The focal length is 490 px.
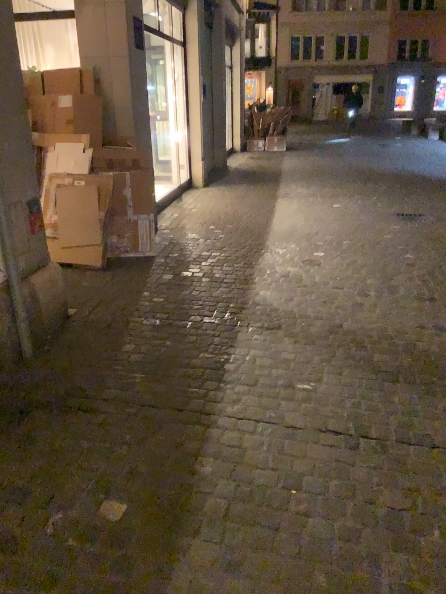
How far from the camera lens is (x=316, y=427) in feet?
7.39

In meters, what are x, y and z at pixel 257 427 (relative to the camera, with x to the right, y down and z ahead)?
(0.16, 0.62, 2.25)

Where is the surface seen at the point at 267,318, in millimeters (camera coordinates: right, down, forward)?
(308, 187, 3373)

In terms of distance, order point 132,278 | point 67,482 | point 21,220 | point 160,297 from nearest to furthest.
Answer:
point 67,482 < point 21,220 < point 160,297 < point 132,278

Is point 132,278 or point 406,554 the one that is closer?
point 406,554

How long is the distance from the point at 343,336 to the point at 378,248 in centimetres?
211

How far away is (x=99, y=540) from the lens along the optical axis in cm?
166

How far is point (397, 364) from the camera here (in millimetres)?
2793

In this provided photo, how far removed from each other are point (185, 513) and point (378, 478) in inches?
30.1

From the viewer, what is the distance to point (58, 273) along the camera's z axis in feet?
10.7

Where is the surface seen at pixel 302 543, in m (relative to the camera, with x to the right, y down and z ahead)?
(0.27, 0.84, 1.65)

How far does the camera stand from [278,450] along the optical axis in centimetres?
210

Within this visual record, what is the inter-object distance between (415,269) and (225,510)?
3213 millimetres

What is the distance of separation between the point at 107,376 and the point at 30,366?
0.45 meters

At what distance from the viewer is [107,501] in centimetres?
181

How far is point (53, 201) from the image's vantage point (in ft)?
14.6

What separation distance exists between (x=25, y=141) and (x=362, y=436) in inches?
94.3

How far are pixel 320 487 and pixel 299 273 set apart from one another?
2513 millimetres

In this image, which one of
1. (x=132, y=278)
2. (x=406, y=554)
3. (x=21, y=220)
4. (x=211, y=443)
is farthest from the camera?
(x=132, y=278)

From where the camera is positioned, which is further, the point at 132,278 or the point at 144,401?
the point at 132,278

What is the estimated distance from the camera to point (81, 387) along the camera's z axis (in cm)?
256

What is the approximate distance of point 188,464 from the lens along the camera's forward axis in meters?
2.02
